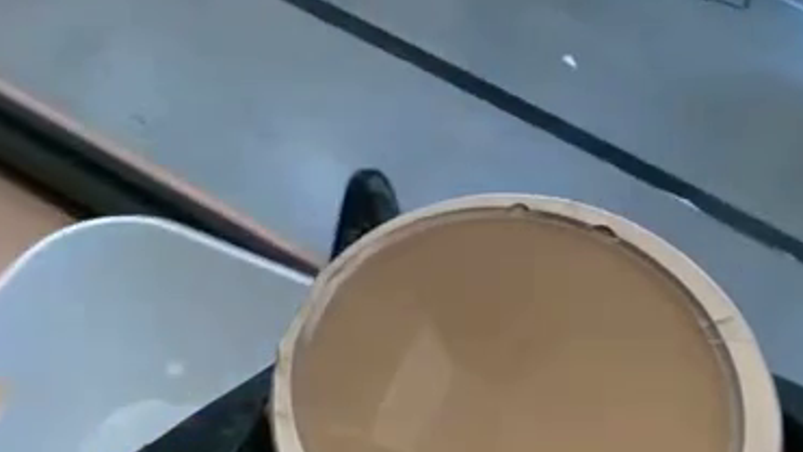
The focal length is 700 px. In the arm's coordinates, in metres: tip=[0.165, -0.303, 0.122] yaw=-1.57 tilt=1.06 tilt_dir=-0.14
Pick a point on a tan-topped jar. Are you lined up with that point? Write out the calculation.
Tan-topped jar: at (524, 407)
Spot straight below the gripper: (496, 396)
Gap right in the picture ≈ -0.005 m (measured in the arm's xy plane; from this camera angle, the point appears right of the landing spot)
Gap up in the picture ≈ -0.014 m
Picture right, in the arm's axes = (cos(yaw), sin(yaw)) = (cos(-1.57), sin(-1.57)) = (0.001, -1.000)
Picture up, in the arm's axes = (-sin(yaw), cos(yaw)) = (1.000, 0.001)
Move = gap right × picture right + gap up × picture up = -0.005 × (0.001, -1.000) + (-0.014) × (1.000, 0.001) = (-0.014, 0.005) m
Goal = tip + move = (0.165, -0.303) + (-0.014, 0.005) = (0.151, -0.298) m
Distance to move = √((-0.014)² + 0.005²) = 0.015 m
Lined up (within 0.02 m)? 0.015 < 0.02, so yes
